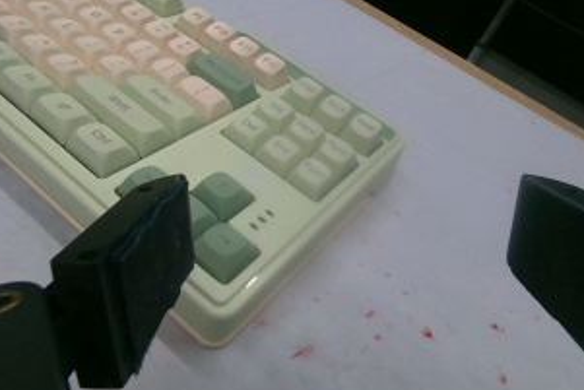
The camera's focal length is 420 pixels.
- If the right half of the photo were blacked out, could you still see the part of the keyboard at pixel (117, 90)?
= yes
- Would nudging the camera leftward bring the keyboard at pixel (117, 90) closer to the middle of the view?
= yes
